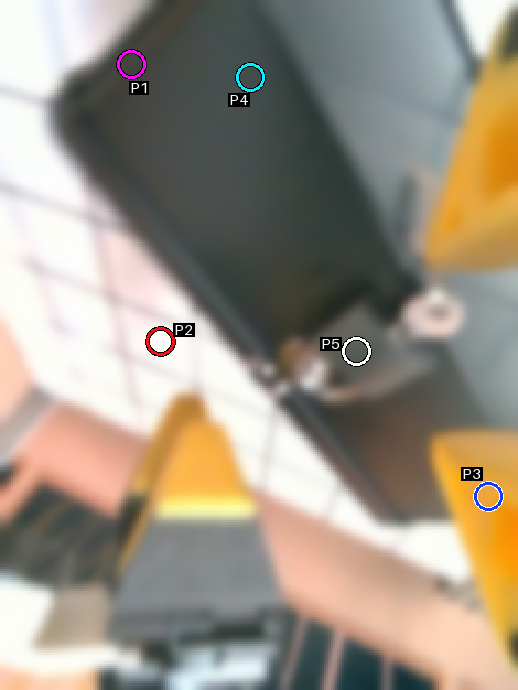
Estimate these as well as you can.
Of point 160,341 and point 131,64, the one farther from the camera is point 160,341.
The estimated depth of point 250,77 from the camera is thirteen centimetres.
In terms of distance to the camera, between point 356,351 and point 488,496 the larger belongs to point 356,351.
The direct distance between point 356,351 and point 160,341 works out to forty-three centimetres.
